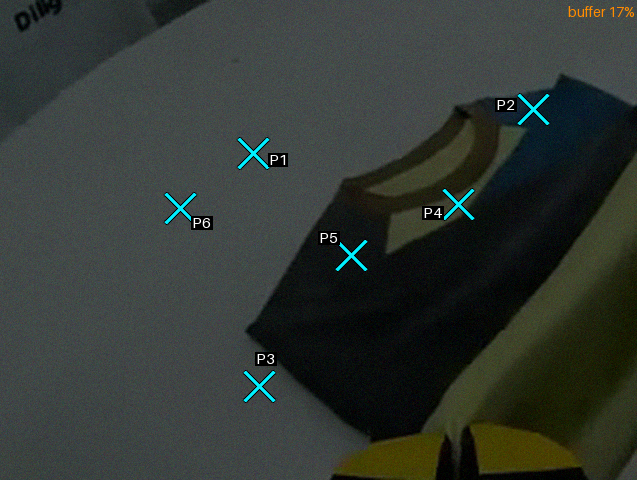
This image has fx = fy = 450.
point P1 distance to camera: 0.410 m
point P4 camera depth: 0.286 m
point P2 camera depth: 0.327 m
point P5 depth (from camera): 0.282 m
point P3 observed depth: 0.246 m
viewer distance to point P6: 0.388 m
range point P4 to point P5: 0.078 m
